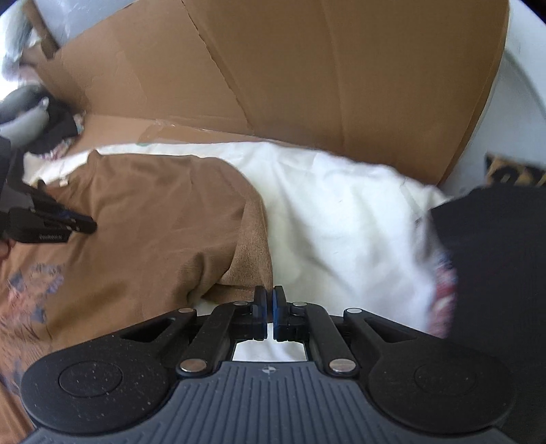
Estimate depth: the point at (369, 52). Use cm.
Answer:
12.8
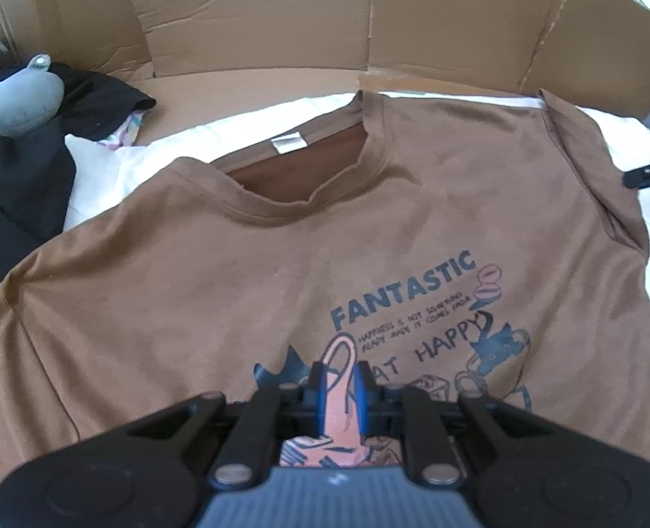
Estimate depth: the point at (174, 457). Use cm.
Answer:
5.9
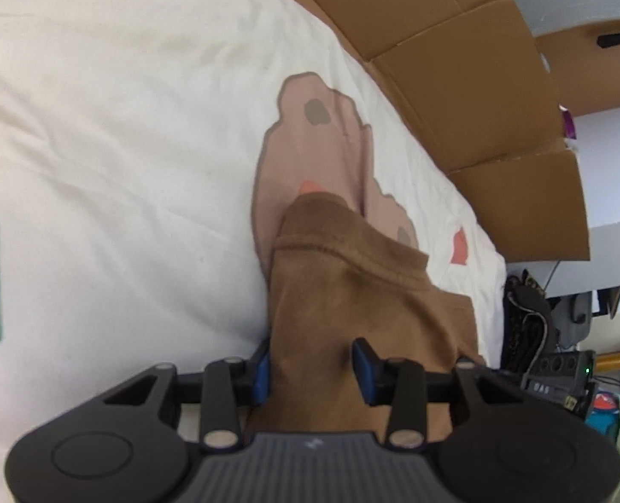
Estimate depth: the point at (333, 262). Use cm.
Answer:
14.1
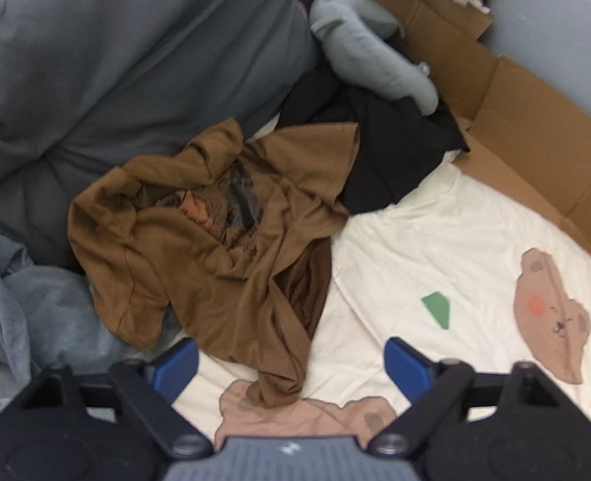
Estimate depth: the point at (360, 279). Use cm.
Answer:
42.9
